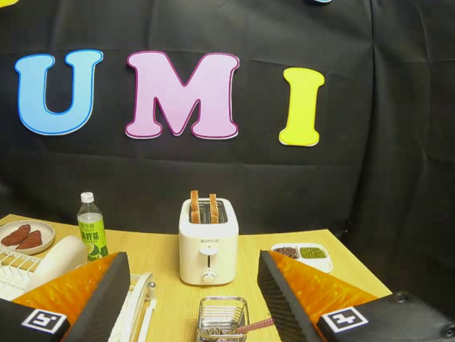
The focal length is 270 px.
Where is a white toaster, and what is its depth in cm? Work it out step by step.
Position in the image: (208, 240)
Edge pixels: (178, 241), (237, 241)
Span in pixels = 237 - 178 = 59 px
Actual span ≈ 11.4 cm
Distance = focal length * actual span / span in pixels = 270 * 11.4 / 59 = 52.2 cm
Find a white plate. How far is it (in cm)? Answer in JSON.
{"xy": [39, 226], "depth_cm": 69.3}
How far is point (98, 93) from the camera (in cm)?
76.5
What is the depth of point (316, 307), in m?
0.081
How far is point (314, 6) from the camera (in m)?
0.799
